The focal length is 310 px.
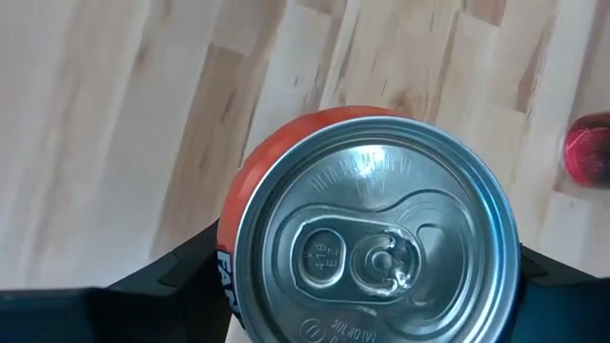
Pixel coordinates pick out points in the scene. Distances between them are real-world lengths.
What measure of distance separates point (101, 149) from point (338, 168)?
0.199 m

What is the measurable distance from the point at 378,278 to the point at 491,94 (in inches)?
9.91

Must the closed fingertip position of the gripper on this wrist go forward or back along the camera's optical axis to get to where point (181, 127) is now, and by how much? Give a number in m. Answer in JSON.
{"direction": "forward", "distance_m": 0.106}

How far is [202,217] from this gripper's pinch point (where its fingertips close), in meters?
0.138

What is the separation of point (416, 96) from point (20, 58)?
0.279 m

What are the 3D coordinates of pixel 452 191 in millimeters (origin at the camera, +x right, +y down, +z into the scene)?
(35, 4, 74)

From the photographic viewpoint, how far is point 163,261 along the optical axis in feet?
0.227

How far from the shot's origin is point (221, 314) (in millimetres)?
81

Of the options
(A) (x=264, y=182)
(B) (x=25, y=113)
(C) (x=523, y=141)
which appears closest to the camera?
(A) (x=264, y=182)

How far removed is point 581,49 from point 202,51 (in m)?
0.330

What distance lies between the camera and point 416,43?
0.249m

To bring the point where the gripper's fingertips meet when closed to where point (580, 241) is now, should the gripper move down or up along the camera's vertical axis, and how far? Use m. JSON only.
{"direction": "down", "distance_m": 0.042}

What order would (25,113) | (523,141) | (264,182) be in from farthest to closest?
(523,141) > (25,113) > (264,182)

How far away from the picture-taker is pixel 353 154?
0.073 meters

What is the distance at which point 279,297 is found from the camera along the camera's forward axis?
71 mm

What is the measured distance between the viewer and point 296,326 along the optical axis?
0.071 metres

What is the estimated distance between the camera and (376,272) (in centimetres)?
7.3

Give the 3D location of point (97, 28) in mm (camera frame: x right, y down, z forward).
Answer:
(-141, -99, 206)

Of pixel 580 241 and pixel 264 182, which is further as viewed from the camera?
pixel 580 241

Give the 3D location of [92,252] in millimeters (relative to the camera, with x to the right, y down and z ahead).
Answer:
(-144, 53, 206)

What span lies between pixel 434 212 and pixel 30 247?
0.813ft

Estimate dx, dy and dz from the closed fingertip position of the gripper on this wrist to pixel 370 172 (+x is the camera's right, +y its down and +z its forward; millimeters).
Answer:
(5, -19, -36)

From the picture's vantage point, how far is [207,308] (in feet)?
0.239

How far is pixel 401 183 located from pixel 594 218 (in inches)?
12.46

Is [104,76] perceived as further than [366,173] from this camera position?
Yes

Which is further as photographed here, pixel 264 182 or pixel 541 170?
pixel 541 170

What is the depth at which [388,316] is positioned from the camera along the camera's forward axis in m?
0.072
